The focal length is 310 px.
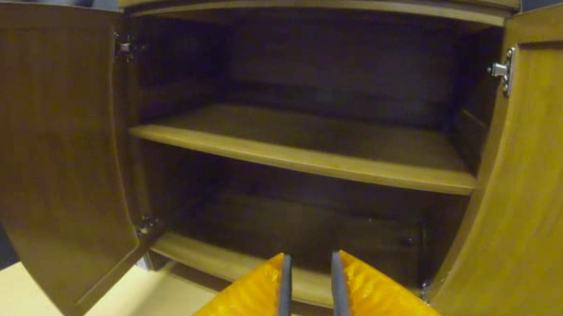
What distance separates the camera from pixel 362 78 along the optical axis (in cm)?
57.1

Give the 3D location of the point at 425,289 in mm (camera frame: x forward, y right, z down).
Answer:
(415, 228, 250)

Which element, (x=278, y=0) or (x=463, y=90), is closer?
(x=278, y=0)

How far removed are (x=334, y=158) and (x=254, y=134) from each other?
140mm

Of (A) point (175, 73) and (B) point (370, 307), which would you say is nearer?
(B) point (370, 307)

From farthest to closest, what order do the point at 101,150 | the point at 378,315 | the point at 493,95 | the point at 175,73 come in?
the point at 175,73, the point at 101,150, the point at 493,95, the point at 378,315

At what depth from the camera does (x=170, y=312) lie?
485 millimetres

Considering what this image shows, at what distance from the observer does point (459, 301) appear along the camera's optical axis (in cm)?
27.4

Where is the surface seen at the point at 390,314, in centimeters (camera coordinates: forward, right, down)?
(8.8, 3.6, 6.3)

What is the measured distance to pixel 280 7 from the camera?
301 millimetres

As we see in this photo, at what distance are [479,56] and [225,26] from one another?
0.53 m

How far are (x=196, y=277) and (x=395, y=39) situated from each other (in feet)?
2.26

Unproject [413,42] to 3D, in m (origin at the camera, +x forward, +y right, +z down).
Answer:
(0.505, 0.254, -0.251)

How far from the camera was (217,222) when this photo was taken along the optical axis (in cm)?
63.5

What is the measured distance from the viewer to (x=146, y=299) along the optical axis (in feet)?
1.66

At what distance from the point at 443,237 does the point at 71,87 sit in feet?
1.93

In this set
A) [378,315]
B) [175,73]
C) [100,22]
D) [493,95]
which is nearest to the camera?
[378,315]

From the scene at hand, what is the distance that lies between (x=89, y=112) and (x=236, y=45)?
40.1cm

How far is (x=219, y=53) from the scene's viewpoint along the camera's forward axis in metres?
0.63

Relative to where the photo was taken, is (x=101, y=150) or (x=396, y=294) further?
(x=101, y=150)

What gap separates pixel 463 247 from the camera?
297 millimetres

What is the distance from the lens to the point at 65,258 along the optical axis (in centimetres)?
32.7

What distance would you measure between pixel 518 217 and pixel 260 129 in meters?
0.39
